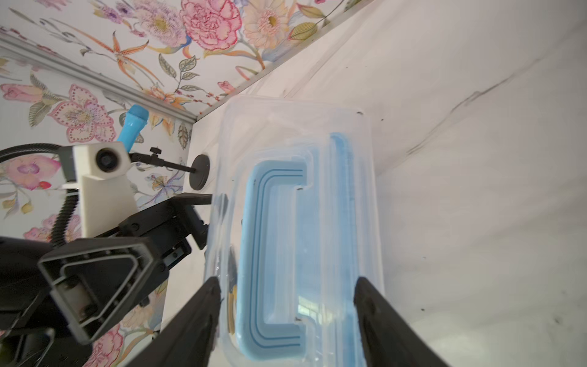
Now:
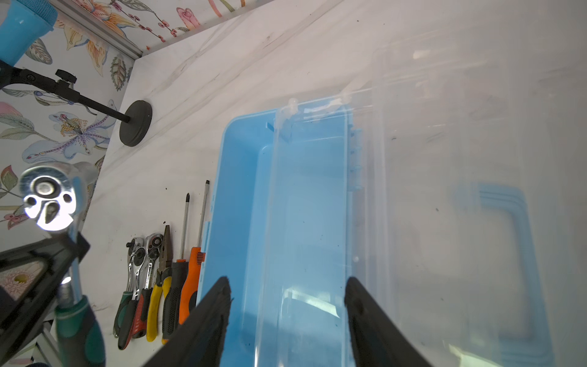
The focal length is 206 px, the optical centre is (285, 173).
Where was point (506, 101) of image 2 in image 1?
[463, 110]
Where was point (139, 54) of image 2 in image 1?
[195, 119]
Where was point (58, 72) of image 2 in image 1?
[151, 149]
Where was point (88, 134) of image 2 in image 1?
[168, 185]
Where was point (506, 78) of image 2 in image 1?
[461, 92]
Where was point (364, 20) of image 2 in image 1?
[351, 66]
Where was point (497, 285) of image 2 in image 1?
[475, 257]
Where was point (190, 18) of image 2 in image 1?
[227, 86]
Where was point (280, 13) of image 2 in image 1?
[290, 71]
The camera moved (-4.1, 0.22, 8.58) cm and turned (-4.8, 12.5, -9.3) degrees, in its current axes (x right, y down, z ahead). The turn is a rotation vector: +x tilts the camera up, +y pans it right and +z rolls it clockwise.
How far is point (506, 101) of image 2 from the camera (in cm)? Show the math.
In image 1: (463, 110)
Lens distortion: small
Without the rotation = (463, 110) rotated by (4.8, -12.5, 9.3) degrees = (407, 124)
Parallax in x = 407 - 506 = -99 px
Pixels from centre = 407 - 285 = 122 px
Depth = (focal length × move right - pixels from centre × move ahead) / parallax = (206 × (-4.1) - 122 × 8.58) / (-99) = (-844.6 - 1046.76) / (-99) = -1891.36 / (-99) = 19.1 cm
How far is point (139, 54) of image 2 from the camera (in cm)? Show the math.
In image 1: (195, 119)
Lens distortion: small, but non-square pixels can throw off triangulation
Depth ≈ 65.9 cm
